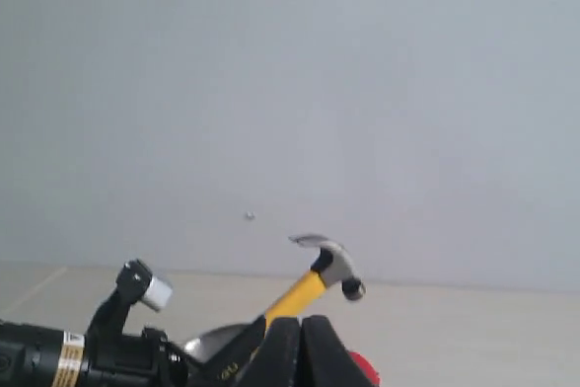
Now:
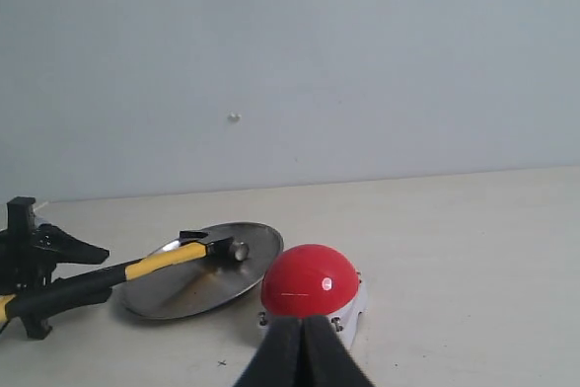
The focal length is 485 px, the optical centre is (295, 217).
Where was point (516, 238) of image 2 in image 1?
[495, 365]
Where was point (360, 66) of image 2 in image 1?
[365, 189]
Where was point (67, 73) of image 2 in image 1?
[99, 164]
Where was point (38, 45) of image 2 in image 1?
[74, 139]
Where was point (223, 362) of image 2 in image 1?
out of view
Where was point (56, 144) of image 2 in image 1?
[81, 220]
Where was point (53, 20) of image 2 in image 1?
[90, 121]
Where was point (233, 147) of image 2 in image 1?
[247, 239]
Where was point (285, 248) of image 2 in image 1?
hidden
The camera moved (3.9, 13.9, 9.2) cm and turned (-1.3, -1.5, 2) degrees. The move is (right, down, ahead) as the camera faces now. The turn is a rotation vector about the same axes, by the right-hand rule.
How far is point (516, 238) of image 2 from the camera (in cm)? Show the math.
Same point in image 1: (495, 365)
Lens distortion: small
With the camera's turn undone = (495, 365) rotated by (1.3, 1.5, -2) degrees = (514, 347)
Parallax in y = 347 - 238 = 109 px
Pixels from centre = 347 - 217 = 130 px
Depth = (focal length * move down - pixels from centre * move ahead) / parallax = (485 * 13.9 - 130 * 9.2) / 109 = (6741.5 - 1196) / 109 = 5545.5 / 109 = 50.9 cm
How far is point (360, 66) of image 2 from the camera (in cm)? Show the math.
Same point in image 1: (365, 189)
Lens distortion: small
With the camera's turn undone = (365, 189) rotated by (1.3, 1.5, -2) degrees = (377, 175)
Parallax in y = 175 - 66 = 109 px
Pixels from centre = 175 - 217 = -42 px
Depth = (focal length * move down - pixels from centre * move ahead) / parallax = (485 * 13.9 - (-42) * 9.2) / 109 = (6741.5 - (-386.4)) / 109 = 7127.9 / 109 = 65.4 cm
